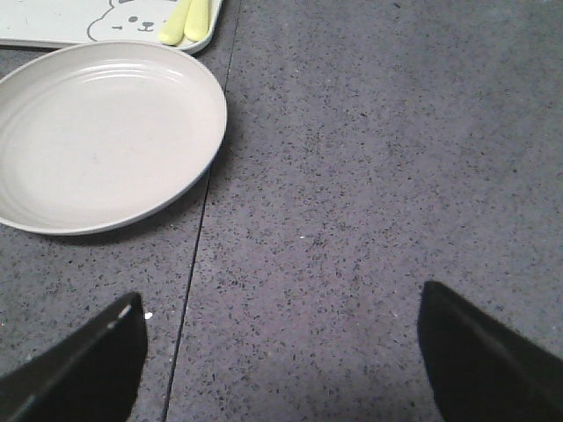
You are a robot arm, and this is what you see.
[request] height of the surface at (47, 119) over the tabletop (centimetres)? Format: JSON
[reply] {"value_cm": 0.0}
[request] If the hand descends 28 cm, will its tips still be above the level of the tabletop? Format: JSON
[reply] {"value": false}
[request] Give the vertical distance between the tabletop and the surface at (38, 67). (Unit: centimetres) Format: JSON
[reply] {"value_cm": 2.0}
